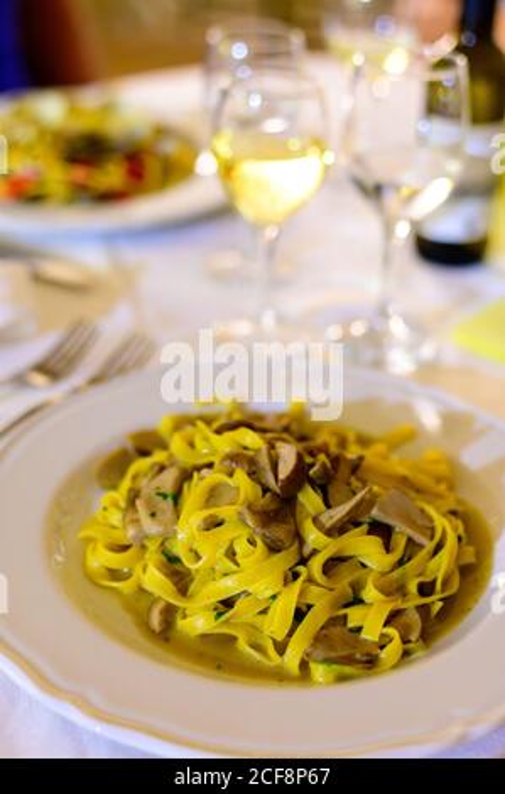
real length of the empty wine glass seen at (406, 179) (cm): 19
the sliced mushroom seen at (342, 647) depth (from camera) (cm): 71
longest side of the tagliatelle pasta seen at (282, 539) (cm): 18
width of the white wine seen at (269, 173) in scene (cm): 7
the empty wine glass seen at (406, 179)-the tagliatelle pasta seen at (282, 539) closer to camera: tagliatelle pasta
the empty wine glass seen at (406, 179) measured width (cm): 6
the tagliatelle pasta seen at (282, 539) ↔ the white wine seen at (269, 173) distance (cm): 30
